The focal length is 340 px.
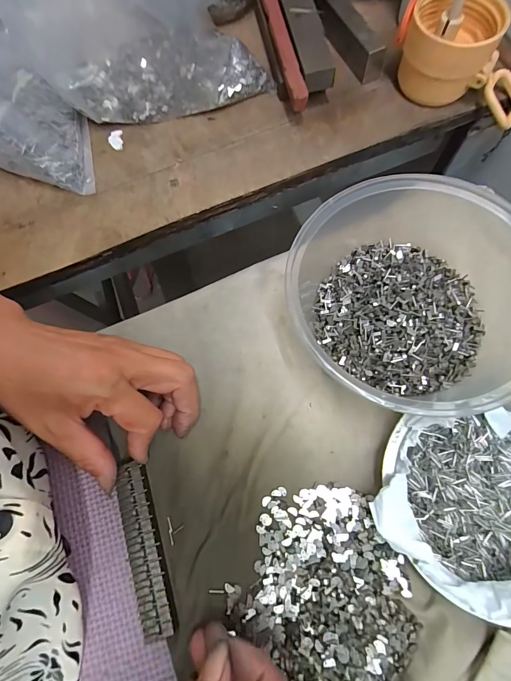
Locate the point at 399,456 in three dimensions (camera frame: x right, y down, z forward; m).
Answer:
(0.088, 0.071, 0.205)

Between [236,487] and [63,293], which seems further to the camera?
[63,293]

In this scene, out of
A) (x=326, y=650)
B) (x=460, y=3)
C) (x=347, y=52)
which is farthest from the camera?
(x=347, y=52)

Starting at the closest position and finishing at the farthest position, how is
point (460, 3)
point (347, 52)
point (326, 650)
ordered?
point (326, 650), point (460, 3), point (347, 52)

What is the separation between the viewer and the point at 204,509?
21.7 cm

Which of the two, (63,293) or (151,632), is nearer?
(151,632)

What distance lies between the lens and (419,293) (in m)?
0.211

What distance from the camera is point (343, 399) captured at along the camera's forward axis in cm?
23.4

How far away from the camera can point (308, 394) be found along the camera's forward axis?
237 mm

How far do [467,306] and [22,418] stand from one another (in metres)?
0.277

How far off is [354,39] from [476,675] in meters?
0.421

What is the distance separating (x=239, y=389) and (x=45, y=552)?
13.6cm

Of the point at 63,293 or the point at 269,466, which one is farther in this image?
the point at 63,293

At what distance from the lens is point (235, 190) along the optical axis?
26.1 centimetres

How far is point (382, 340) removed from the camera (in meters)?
0.214

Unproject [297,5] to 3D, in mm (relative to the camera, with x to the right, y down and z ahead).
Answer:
(34, -269, 271)

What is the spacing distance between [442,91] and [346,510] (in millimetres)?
311

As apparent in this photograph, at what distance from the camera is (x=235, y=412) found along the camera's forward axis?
23.5cm

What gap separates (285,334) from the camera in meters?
0.250

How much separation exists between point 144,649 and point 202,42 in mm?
437

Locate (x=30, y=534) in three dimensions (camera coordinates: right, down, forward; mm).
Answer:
(-107, 93, 163)

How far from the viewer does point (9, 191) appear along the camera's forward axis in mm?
285

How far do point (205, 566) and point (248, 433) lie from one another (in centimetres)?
8.3
